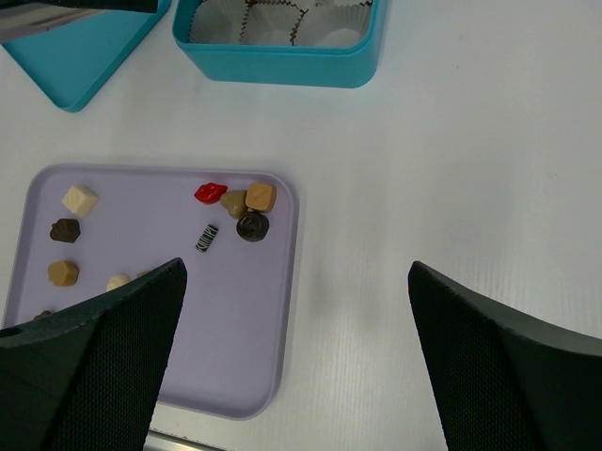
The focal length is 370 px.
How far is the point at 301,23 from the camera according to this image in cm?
33.5

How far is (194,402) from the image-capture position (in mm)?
333

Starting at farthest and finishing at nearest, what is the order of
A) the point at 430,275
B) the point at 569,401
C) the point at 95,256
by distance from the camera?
1. the point at 95,256
2. the point at 430,275
3. the point at 569,401

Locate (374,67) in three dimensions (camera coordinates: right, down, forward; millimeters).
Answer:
(65, -142, 330)

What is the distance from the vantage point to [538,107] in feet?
0.998

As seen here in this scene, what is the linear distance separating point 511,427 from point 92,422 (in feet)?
0.308

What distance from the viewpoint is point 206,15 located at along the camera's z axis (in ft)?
1.205

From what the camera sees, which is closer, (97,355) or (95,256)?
(97,355)

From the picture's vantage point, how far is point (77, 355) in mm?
79

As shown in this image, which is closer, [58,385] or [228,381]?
[58,385]

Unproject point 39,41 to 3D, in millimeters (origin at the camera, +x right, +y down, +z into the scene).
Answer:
(-323, -225, 447)

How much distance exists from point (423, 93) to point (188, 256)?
266 millimetres

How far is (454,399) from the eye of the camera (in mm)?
105

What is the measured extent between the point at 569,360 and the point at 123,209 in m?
0.397

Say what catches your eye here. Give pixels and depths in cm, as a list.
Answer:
- tan cube [261, 195]: 33.6 cm

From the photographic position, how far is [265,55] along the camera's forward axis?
31.4 centimetres

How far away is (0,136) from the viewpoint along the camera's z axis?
0.440 m

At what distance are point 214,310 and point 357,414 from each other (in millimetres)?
154
